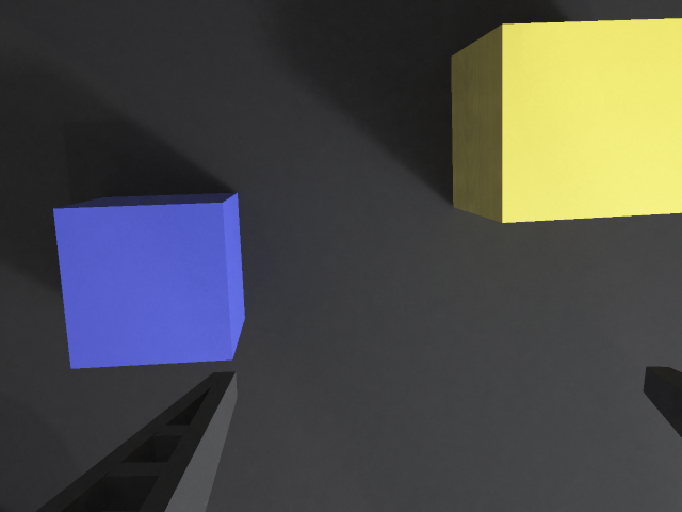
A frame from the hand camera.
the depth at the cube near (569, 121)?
about 16.5 cm
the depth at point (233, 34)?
about 20.4 cm
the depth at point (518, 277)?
about 22.6 cm
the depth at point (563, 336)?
about 23.1 cm
